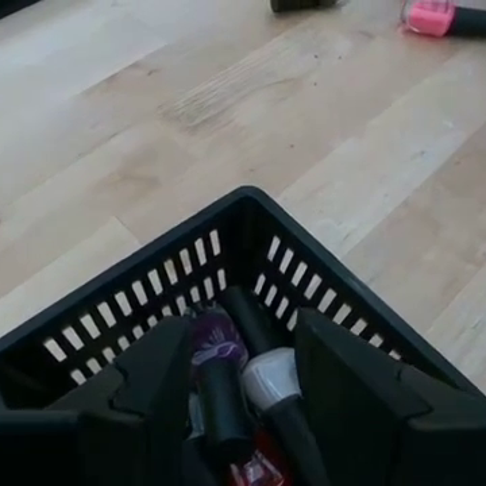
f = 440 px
Aiming the tool tip at the black slotted tray @ (101, 326) without moving forward requires 4.4 centimeters to the left and 2.2 centimeters down.
The remaining forward travel before the fingers are even with the black slotted tray @ (101, 326) is 3.6 centimeters.
